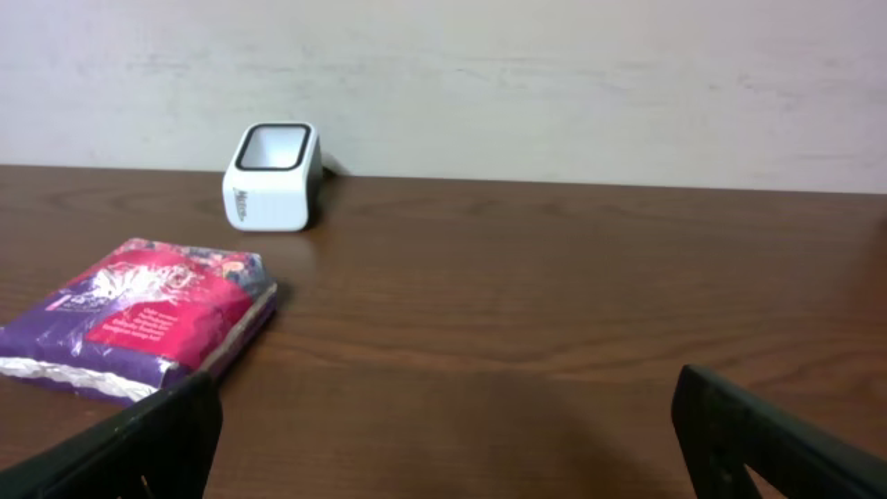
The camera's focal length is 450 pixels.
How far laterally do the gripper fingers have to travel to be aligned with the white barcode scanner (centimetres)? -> 17.3 centimetres left
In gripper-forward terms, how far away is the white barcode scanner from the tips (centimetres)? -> 38.4 centimetres
